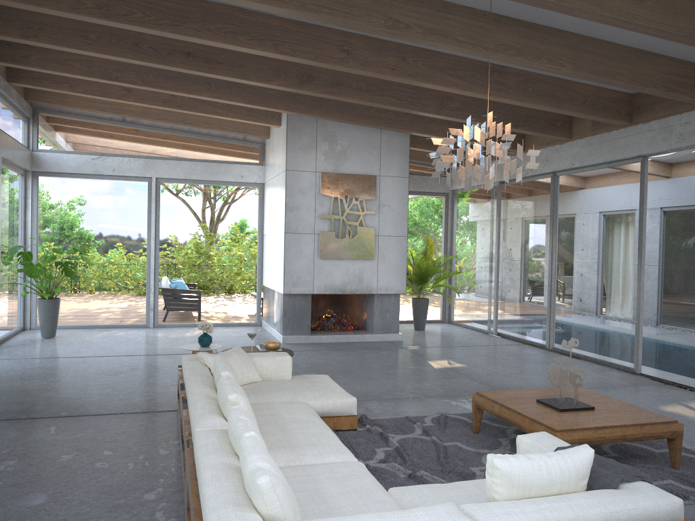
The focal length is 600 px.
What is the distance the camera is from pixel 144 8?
19.1 feet

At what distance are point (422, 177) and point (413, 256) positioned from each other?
1.94 meters

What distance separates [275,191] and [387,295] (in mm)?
2548

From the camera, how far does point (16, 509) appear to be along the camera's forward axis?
336 cm

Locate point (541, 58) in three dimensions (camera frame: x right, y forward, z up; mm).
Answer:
(1866, 5777, 1945)

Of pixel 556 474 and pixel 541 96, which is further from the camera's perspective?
pixel 541 96

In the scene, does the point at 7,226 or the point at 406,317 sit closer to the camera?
the point at 7,226

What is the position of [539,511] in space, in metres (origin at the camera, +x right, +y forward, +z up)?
(0.73, 2.31, -0.96)

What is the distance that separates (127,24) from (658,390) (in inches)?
266

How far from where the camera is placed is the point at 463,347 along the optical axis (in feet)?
30.6

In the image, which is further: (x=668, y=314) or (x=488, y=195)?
(x=668, y=314)

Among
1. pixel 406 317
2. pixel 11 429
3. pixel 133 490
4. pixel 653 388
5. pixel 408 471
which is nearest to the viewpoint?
pixel 133 490

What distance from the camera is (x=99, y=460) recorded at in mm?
4145

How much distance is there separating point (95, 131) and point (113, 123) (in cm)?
33

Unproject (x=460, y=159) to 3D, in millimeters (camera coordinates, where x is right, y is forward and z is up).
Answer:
(758, 4037, 681)

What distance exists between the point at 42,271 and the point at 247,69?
5033mm

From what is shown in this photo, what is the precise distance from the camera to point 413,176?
39.8 feet

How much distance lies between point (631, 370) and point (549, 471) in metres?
5.93

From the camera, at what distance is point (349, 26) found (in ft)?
17.4

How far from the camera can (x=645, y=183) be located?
752 cm

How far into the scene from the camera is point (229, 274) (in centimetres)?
1118

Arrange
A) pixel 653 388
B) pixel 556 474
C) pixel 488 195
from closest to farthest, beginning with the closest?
pixel 556 474 → pixel 653 388 → pixel 488 195

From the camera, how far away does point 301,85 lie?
7.48m
